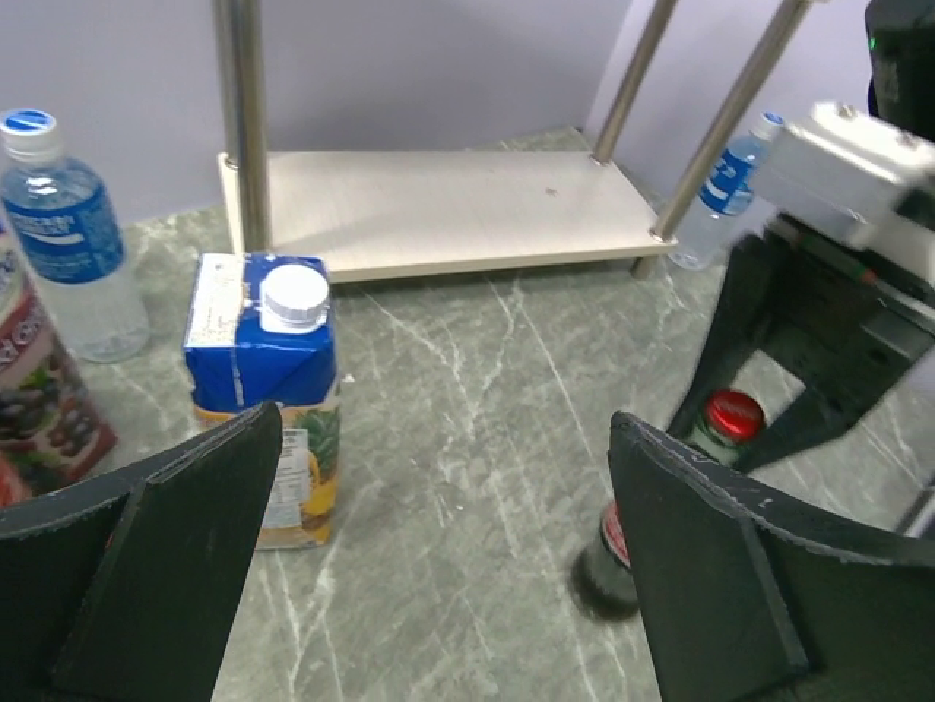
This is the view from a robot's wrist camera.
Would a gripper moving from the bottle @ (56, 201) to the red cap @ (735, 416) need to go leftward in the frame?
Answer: no
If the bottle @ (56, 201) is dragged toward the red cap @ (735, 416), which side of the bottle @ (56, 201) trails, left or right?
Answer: left
